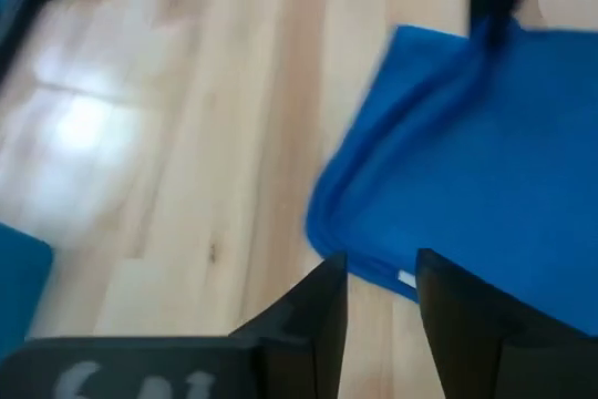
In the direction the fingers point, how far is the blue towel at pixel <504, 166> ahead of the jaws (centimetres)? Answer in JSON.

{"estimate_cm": 6.5}

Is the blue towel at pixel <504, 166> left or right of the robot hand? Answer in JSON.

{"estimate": "right"}

